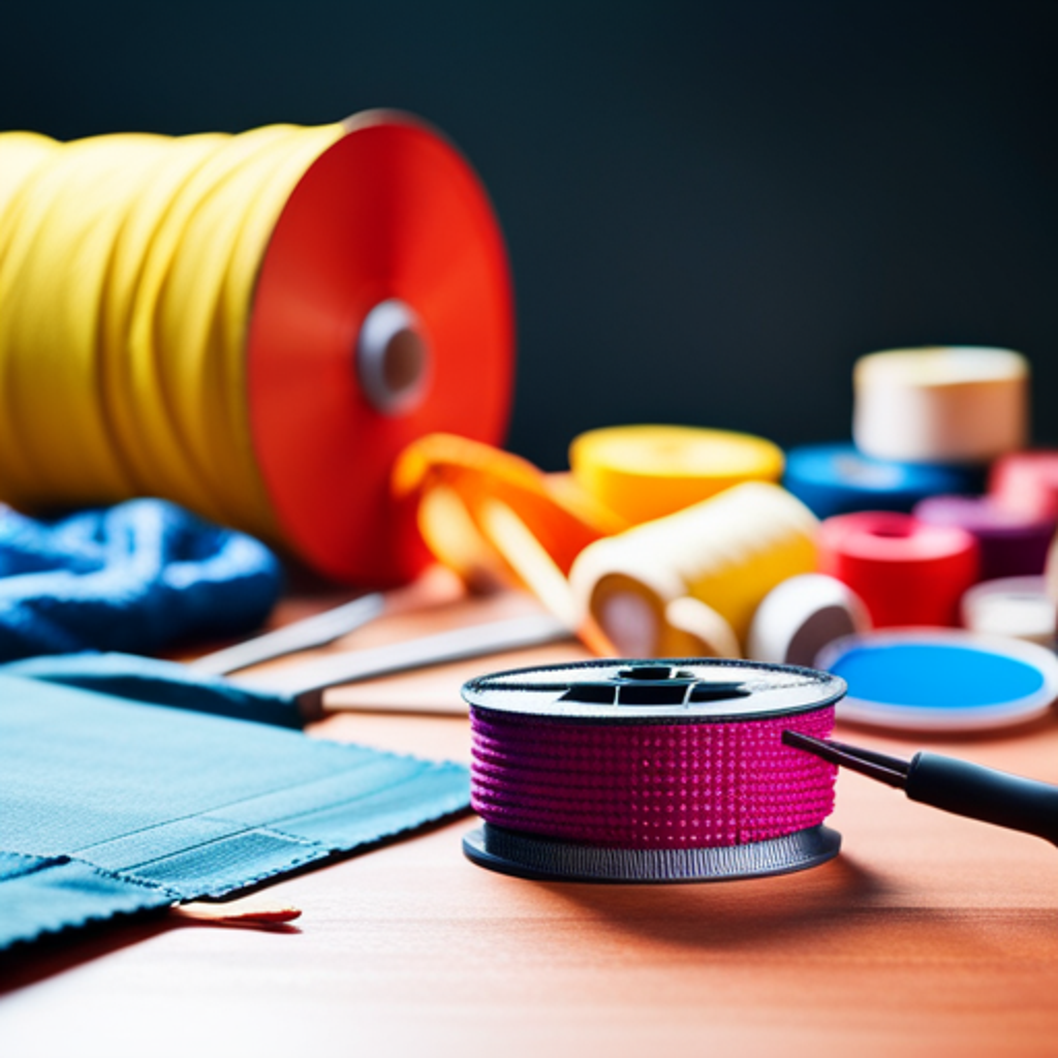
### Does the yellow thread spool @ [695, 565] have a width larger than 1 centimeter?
yes

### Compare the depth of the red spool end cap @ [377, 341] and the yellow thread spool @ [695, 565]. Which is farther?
The more distant is the red spool end cap.

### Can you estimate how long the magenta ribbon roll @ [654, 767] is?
6.1 centimeters, roughly.

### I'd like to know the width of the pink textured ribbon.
roughly 2.0 centimeters

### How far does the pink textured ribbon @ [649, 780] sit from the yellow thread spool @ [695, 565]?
Somewhere around 15.1 centimeters.

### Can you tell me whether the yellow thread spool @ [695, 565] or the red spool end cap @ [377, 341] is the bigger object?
The bigger one is the red spool end cap.

